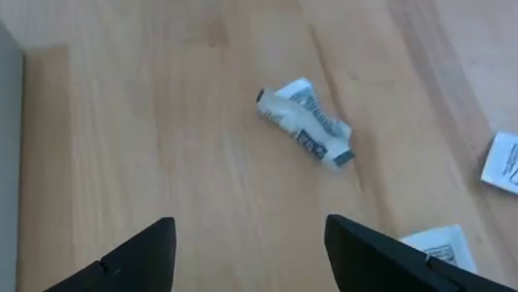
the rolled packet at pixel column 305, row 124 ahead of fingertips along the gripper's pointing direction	64 mm
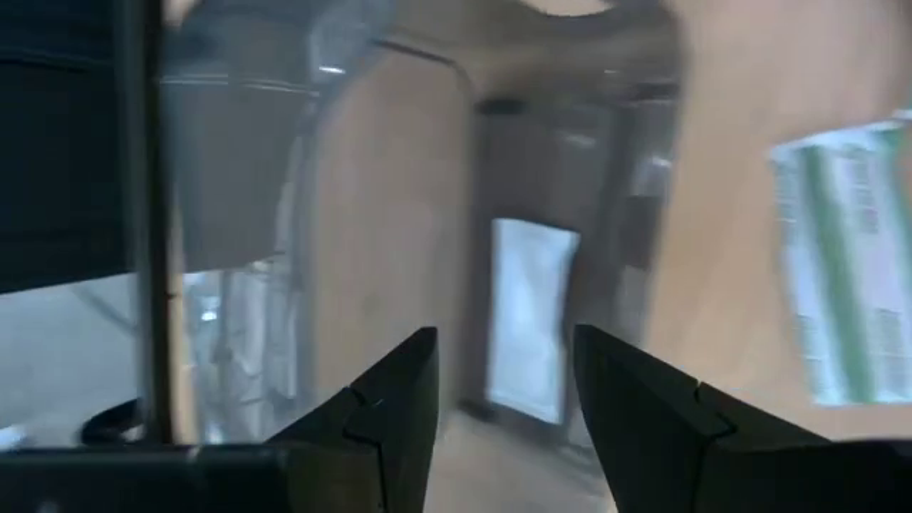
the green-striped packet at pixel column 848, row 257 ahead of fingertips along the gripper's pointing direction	37 mm
